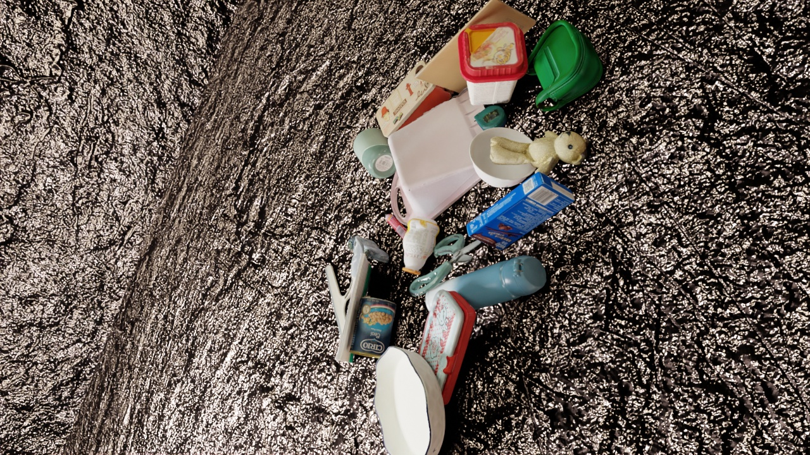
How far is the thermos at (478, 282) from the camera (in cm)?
95.2
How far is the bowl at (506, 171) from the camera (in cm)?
100.1
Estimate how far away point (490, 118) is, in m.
1.074
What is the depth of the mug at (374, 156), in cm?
131.6
